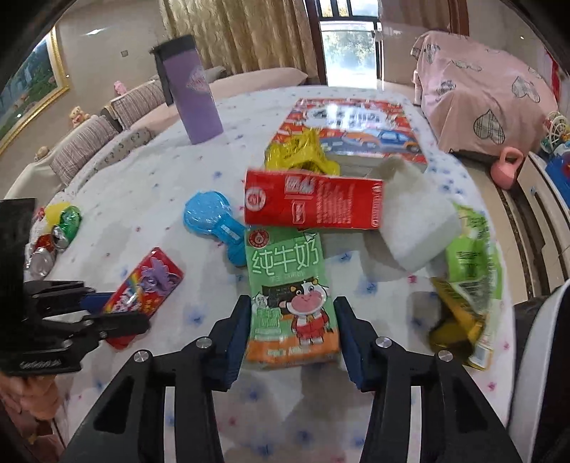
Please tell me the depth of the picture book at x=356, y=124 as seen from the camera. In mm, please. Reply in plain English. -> The picture puts the picture book at x=356, y=124 at a depth of 218 mm.
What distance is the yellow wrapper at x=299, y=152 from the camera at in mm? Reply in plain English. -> In camera coordinates, the yellow wrapper at x=299, y=152 has a depth of 157 mm.
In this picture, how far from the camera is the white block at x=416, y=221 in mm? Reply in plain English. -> The white block at x=416, y=221 sits 116 mm from the camera.
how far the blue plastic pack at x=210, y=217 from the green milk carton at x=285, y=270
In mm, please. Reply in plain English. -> Straight-line distance, the blue plastic pack at x=210, y=217 to the green milk carton at x=285, y=270: 102 mm.
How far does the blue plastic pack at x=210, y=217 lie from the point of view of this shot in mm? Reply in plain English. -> From the lens, the blue plastic pack at x=210, y=217 is about 183 mm away.
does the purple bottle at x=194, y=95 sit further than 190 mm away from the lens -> Yep
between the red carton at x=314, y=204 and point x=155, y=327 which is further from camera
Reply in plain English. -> From the camera's viewpoint, the farther of the red carton at x=314, y=204 and point x=155, y=327 is point x=155, y=327.
